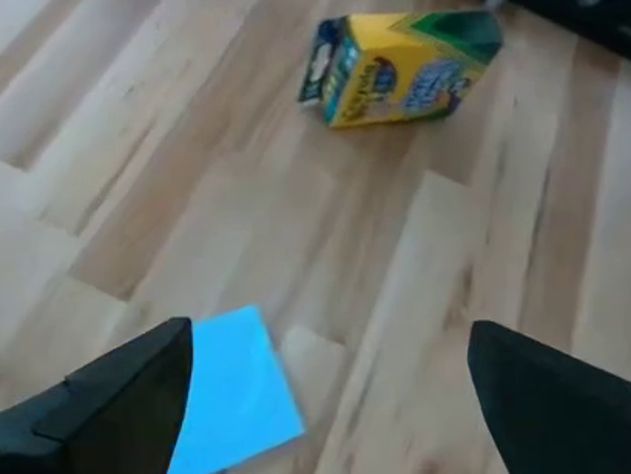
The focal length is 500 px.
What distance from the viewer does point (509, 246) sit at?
0.347 meters

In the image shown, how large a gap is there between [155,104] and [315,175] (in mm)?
113

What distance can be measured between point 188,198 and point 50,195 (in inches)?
3.10

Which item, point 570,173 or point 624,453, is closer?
point 624,453

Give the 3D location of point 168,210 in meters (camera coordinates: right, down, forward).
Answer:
(-0.088, -0.016, 0.297)

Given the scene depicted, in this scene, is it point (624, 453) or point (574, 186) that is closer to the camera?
point (624, 453)

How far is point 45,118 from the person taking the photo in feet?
0.984

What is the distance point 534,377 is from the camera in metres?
0.083

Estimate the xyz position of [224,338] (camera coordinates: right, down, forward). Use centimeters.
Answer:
(-5.0, 5.6, 27.2)

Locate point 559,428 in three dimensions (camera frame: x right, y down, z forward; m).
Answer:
(0.038, 0.030, 0.078)

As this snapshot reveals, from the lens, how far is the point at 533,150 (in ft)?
1.274

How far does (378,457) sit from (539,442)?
0.208 m

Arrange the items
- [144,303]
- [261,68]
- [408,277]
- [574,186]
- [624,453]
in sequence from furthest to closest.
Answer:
[574,186]
[261,68]
[408,277]
[144,303]
[624,453]

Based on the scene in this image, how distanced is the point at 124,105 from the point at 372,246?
18.2 centimetres

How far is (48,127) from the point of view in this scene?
0.298 meters

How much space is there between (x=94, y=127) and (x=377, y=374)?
0.227 m

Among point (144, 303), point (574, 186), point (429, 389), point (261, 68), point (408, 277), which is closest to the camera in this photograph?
point (144, 303)

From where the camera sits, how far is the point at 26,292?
26.0cm

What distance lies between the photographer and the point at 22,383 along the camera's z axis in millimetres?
243

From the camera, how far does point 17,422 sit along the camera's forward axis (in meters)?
0.059

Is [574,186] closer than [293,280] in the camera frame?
No

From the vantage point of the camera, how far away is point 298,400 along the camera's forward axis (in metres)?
0.272

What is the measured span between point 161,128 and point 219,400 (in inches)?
6.78
